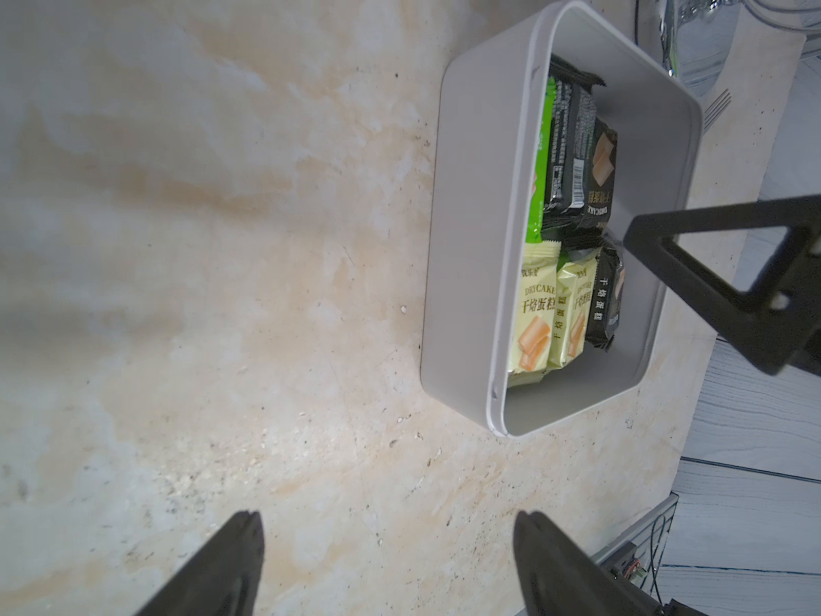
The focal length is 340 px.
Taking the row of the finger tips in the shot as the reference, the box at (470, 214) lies above it.
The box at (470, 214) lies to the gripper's right.
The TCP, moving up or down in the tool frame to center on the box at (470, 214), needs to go 2.2 in up.
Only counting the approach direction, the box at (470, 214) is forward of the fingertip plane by 4.3 in.
